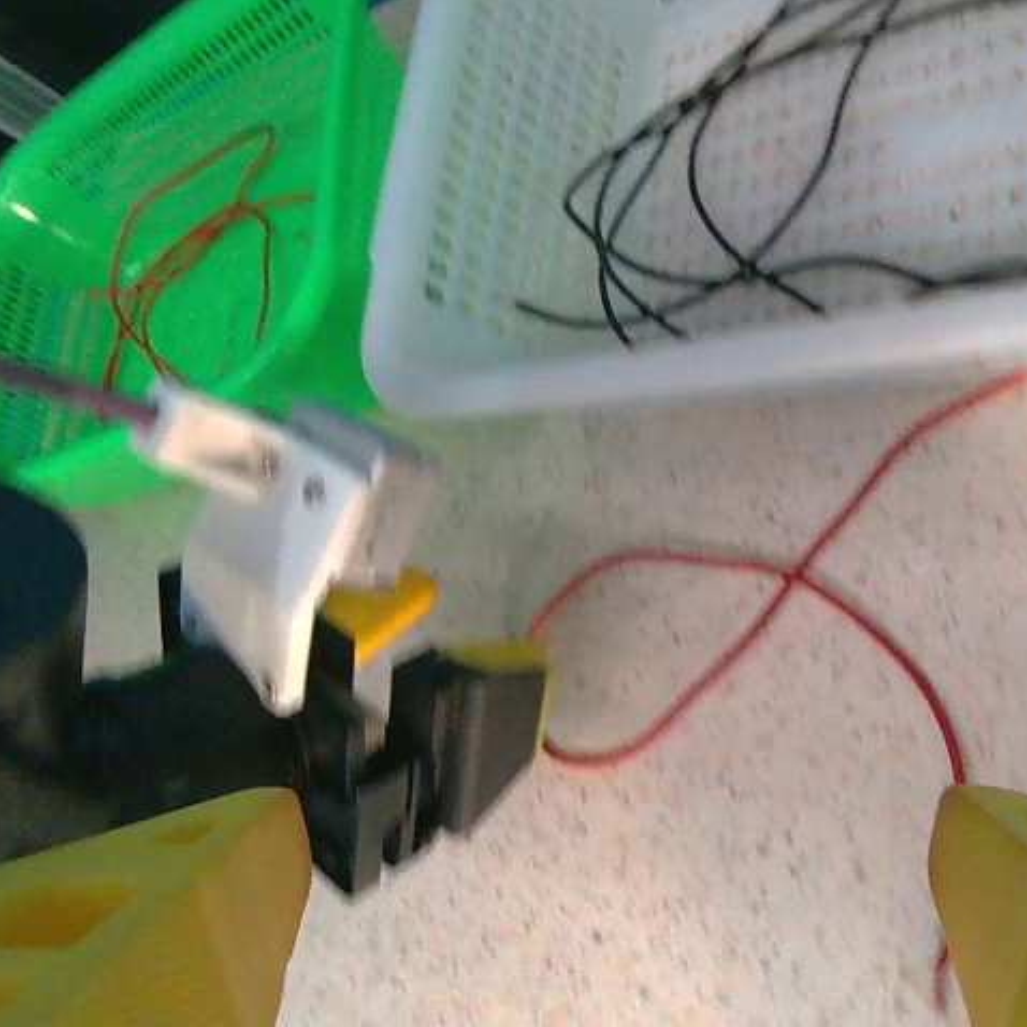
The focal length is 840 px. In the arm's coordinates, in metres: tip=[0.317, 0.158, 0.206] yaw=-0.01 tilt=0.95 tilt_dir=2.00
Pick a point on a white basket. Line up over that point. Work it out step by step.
White basket: pixel (1010, 129)
Spot straight below the gripper: (952, 833)
Error right in the image ≈ 0.057 m
Error up in the image ≈ 0.227 m
Image right, in the arm's axes = (cos(yaw), sin(yaw)) = (cos(-0.01), sin(-0.01)) = (1.000, -0.010)
Image up, in the arm's axes = (-sin(yaw), cos(yaw)) = (0.010, 1.000)
Move = error right · image right + error up · image up = 0.057 · (1.000, -0.010) + 0.227 · (0.010, 1.000) = (0.059, 0.226) m
Target = tip + move = (0.317, 0.158) + (0.059, 0.226) = (0.376, 0.384) m
Distance to move = √(0.059² + 0.226²) = 0.234 m
Lined up before the move (within 0.02 m)? 0.234 ≥ 0.02, so no
